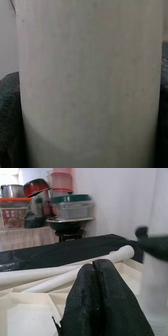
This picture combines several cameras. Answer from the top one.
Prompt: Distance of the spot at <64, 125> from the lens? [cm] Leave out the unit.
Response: 6.4

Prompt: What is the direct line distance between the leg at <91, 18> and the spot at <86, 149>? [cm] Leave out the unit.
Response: 2.7

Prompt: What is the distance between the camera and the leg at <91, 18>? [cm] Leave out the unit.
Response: 5.7

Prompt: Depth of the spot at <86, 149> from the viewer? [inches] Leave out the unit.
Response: 2.6

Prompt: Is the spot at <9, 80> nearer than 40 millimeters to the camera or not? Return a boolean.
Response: False

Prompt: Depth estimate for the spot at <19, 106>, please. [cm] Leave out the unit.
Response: 7.2

